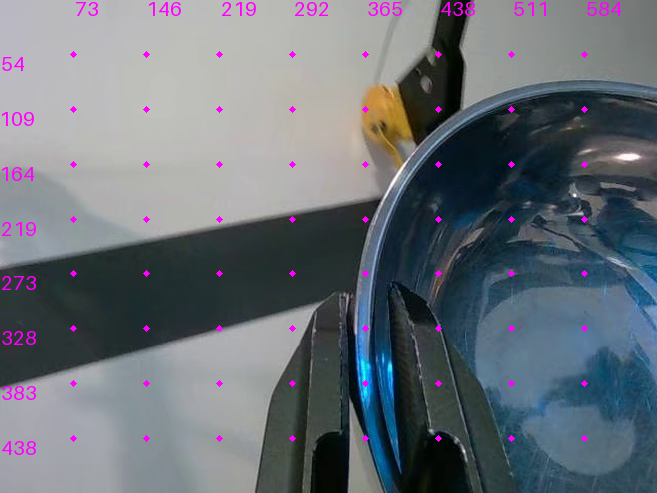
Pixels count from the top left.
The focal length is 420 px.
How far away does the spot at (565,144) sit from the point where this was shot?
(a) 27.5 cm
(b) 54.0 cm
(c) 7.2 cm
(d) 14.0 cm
d
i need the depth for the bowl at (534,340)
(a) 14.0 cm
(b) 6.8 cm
a
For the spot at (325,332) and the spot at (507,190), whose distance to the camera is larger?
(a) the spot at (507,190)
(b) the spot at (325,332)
a
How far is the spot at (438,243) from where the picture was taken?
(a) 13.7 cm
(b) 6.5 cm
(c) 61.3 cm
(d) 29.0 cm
a
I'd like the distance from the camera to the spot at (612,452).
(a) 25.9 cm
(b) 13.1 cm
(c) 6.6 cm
b
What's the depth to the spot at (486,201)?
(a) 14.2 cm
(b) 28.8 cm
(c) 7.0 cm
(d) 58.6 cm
a
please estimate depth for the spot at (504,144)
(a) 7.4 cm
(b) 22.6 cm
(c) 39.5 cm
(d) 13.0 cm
d
